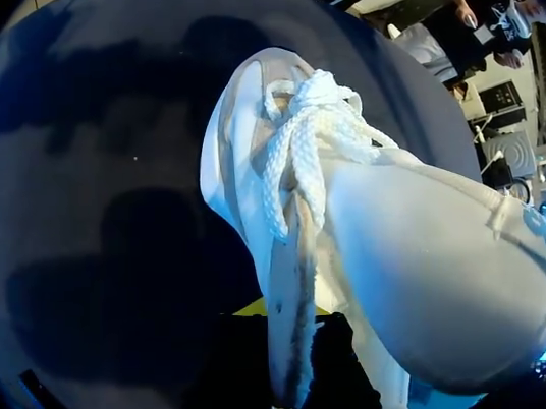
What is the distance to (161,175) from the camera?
135 mm

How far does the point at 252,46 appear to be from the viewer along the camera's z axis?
18.1cm

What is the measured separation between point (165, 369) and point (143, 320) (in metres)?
0.043

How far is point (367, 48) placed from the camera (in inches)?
10.65

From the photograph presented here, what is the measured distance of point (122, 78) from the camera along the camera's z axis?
128 mm

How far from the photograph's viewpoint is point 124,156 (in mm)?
126

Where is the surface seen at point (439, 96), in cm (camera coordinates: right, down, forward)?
(44.0, -29.8, 39.3)

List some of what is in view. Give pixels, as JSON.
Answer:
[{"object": "shoe", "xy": [407, 247]}]

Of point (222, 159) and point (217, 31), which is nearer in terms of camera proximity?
point (222, 159)

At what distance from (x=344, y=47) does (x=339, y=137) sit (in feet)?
0.858

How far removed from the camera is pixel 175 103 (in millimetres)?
145

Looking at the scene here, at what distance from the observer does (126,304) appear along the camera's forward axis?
111 mm

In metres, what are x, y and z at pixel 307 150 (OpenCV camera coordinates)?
(0.014, -0.022, 0.084)

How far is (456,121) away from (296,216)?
69.2 cm

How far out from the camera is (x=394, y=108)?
26.0 centimetres

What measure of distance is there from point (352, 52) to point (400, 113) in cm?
11.9

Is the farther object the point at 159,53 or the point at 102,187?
the point at 159,53

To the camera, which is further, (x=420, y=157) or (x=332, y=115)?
(x=420, y=157)
